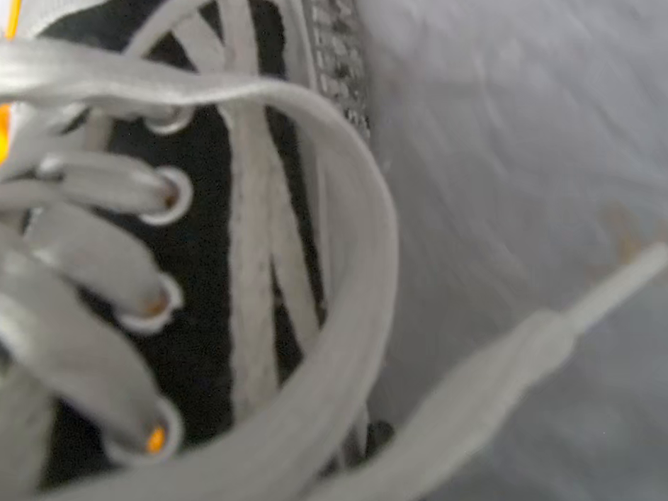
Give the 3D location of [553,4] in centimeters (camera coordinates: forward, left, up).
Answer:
(9.2, -4.5, 4.7)

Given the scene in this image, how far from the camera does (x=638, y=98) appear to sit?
0.09m

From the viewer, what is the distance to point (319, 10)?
0.10 m

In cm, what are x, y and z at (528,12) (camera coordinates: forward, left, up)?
(9.4, -4.1, 4.7)

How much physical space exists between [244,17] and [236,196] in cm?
3.8

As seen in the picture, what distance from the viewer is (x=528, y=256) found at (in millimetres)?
97

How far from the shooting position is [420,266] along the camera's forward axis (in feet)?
0.35

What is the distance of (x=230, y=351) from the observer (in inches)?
2.91

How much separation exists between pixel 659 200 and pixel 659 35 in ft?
0.10

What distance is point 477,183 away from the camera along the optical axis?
0.330 ft

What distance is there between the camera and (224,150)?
8.3 centimetres

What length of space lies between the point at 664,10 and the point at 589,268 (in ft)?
0.16

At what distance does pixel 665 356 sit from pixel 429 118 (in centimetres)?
6.1

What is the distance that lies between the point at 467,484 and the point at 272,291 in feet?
0.20

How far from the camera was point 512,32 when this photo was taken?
0.313 ft

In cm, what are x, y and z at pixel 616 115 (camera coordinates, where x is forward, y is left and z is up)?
(8.9, -5.4, 2.4)

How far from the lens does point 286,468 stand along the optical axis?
2.53 inches
